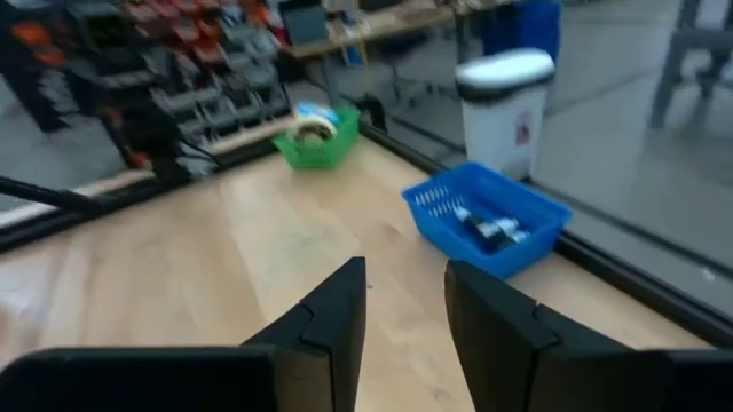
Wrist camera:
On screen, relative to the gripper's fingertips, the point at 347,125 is higher.
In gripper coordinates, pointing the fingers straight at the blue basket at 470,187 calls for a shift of 4.7 inches to the right and 3.4 inches down.
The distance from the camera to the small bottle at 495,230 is 16.3 inches.
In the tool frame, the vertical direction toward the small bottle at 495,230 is down.
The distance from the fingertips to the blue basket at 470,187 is 15.4 inches.
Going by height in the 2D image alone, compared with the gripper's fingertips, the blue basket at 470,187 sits higher.
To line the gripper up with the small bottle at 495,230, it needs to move 5.2 inches to the right.
